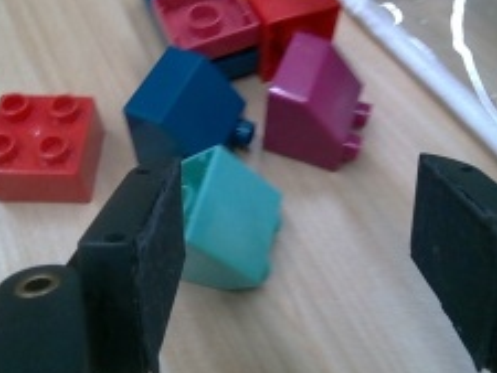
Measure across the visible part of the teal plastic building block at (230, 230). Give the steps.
Physical span ≈ 4.0 cm
Edge pixels: (230, 153), (230, 288)
Apparent span = 288 − 153 = 135 px
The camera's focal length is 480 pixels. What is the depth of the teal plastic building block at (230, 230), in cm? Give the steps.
Depth = focal length × physical span ÷ apparent span = 480 × 4.0 ÷ 135 = 14.2 cm
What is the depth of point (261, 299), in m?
0.147
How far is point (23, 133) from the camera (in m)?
0.153
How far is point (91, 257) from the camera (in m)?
0.069
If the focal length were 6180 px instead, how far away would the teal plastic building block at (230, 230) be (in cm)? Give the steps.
Depth = focal length × physical span ÷ apparent span = 6180 × 4.0 ÷ 135 = 183.1 cm
